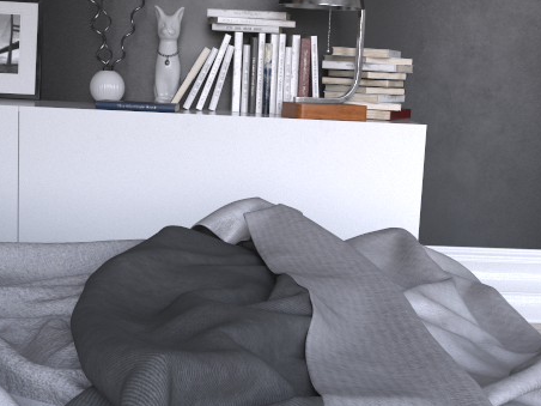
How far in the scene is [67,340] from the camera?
144 centimetres

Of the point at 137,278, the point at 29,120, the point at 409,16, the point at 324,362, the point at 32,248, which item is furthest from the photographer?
the point at 409,16

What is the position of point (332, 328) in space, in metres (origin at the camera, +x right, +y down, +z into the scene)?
(0.09, 0.18, 1.54)

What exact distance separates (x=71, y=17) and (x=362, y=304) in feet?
9.84

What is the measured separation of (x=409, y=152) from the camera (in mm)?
3921

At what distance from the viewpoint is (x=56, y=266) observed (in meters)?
2.00

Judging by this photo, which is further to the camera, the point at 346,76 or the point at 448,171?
the point at 448,171

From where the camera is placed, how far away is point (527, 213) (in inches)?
184

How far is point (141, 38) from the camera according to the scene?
14.6 feet

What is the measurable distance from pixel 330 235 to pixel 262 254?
0.47ft

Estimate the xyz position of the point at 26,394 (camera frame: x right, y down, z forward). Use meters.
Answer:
(-0.29, 0.23, 1.27)

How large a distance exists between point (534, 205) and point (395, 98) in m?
0.88

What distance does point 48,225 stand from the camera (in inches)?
152

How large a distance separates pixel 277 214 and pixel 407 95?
243cm

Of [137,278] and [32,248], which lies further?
[32,248]

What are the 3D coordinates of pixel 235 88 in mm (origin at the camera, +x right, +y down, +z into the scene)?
(-137, -446, 4169)

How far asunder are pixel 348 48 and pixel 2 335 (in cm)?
276

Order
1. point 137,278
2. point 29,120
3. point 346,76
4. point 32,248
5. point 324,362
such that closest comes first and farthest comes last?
point 324,362
point 137,278
point 32,248
point 29,120
point 346,76

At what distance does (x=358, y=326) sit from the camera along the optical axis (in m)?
1.63

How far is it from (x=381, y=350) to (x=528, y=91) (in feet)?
10.8

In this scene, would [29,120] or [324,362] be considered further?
[29,120]

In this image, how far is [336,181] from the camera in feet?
12.8

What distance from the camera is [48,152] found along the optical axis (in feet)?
12.5
